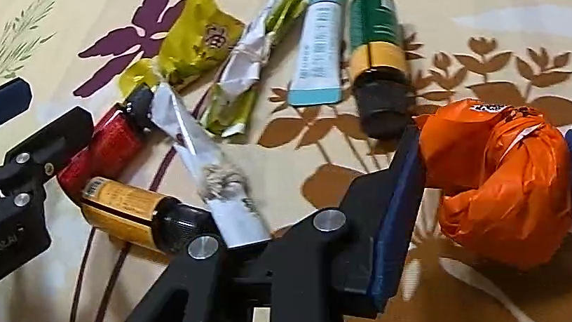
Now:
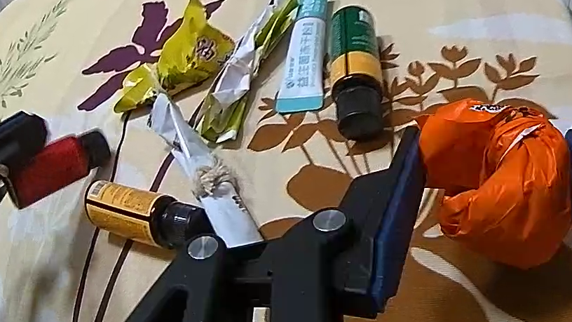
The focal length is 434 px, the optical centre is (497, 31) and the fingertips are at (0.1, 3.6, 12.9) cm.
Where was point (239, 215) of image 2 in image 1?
[249, 220]
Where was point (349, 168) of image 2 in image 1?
[370, 168]
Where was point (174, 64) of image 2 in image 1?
[181, 57]
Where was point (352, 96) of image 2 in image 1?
[376, 91]
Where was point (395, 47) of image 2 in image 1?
[418, 36]
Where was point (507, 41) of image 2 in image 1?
[539, 35]
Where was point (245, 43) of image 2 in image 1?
[255, 28]
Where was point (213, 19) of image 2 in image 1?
[220, 2]
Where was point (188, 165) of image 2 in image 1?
[192, 162]
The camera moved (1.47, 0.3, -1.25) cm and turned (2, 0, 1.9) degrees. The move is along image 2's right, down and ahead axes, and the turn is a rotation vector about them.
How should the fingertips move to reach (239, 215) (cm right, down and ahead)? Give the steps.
Match in image 1: (249, 220)
Lens distortion: significant, but it mostly cancels in the depth
Corrected for the turn = (249, 220) rotated by (-2, 0, -1.9) degrees = (252, 247)
Shift in y = 247 - 215 = 32 px
Pixels from centre = 247 - 31 = 216 px
Depth = (focal length · move down - pixels from centre · move ahead) / shift = (434 · 0.3 - 216 · (-1.25)) / 32 = (130.2 - (-270)) / 32 = 400.2 / 32 = 12.5 cm
Right of the camera ≈ -9.3 cm
Down from the camera ≈ 6.6 cm
From the fingertips = (right, down, depth) - fingertips = (-9.3, 6.6, 12.5) - (0.1, 3.6, 12.9) = (-9.4, 3.0, -0.4) cm
Between the fingers? no
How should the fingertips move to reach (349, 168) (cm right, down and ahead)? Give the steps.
Match in image 1: (370, 168)
Lens distortion: too large to triangulate
Depth by eye ≈ 16.2 cm
Right of the camera ≈ -6.0 cm
Down from the camera ≈ 5.6 cm
From the fingertips = (right, down, depth) - fingertips = (-6.0, 5.6, 16.2) - (0.1, 3.6, 12.9) = (-6.1, 2.0, 3.3) cm
Between the fingers? no
